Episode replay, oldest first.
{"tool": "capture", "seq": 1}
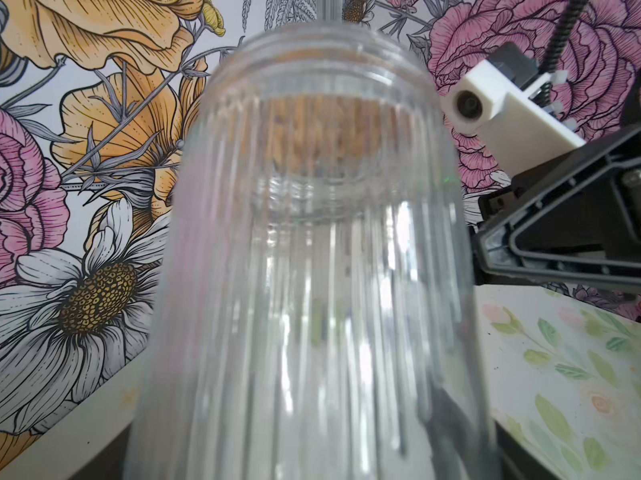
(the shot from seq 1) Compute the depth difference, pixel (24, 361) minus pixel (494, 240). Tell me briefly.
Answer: Just about 205 mm.
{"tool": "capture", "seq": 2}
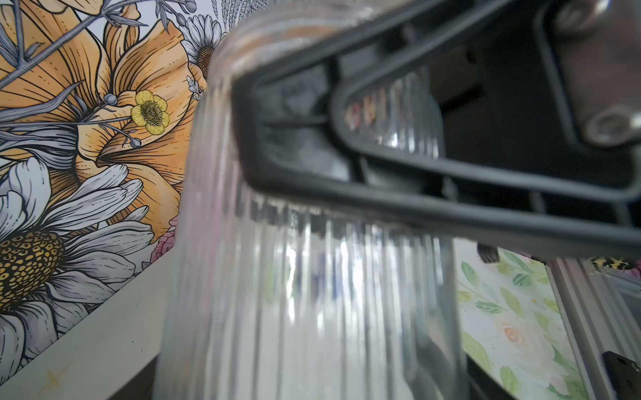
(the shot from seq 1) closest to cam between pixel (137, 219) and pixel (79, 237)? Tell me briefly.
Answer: Pixel (79, 237), by the look of it.
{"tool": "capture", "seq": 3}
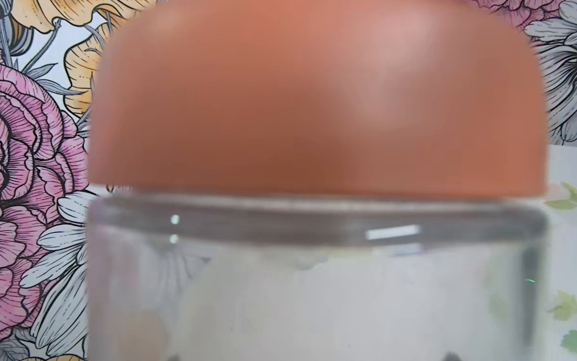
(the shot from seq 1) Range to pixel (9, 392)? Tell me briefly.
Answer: It's about 322 mm away.
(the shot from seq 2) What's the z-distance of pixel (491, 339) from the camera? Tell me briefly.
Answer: The camera is 369 mm from pixel (491, 339).
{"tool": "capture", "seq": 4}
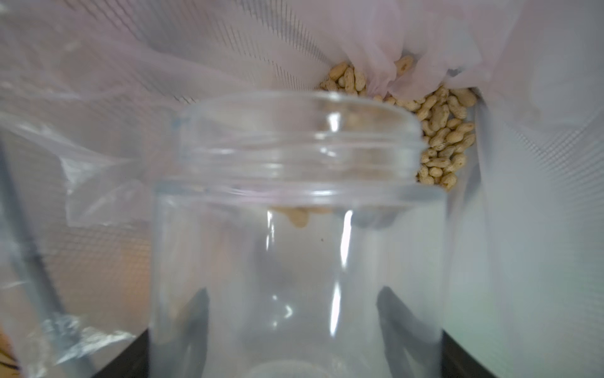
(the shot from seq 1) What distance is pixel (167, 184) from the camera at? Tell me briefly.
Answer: Approximately 407 mm.
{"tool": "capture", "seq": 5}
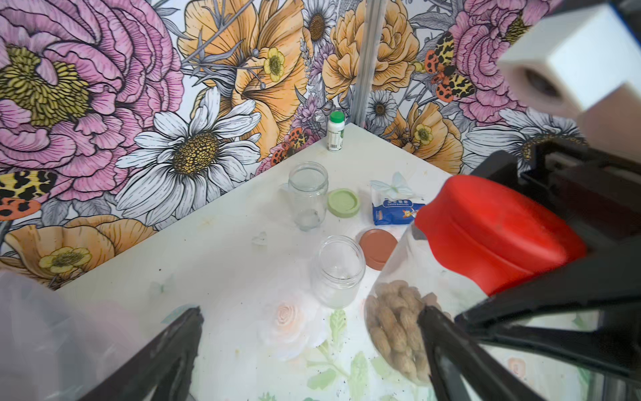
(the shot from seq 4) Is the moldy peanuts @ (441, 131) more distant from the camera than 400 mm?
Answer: No.
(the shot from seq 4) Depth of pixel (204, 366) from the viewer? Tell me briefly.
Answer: Maybe 63 mm.
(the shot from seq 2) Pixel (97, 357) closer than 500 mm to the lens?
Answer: Yes.
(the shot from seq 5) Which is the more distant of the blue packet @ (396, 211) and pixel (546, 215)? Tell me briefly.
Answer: That's the blue packet @ (396, 211).
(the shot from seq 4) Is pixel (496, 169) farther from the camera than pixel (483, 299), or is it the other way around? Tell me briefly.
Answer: Pixel (483, 299) is the farther one.
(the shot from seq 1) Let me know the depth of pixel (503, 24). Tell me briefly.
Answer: I'd say 435 mm.
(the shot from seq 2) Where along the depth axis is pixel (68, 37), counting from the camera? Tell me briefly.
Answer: 261 mm.
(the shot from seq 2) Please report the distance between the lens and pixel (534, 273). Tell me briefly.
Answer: About 471 mm from the camera.
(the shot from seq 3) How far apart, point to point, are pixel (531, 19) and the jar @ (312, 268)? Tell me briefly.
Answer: It comes to 608 mm.
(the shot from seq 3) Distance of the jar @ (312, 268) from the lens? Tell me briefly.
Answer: Maybe 136 mm.
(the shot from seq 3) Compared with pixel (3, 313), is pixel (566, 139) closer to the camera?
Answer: No.
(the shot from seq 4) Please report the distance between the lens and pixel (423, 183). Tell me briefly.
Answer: About 246 mm from the camera.
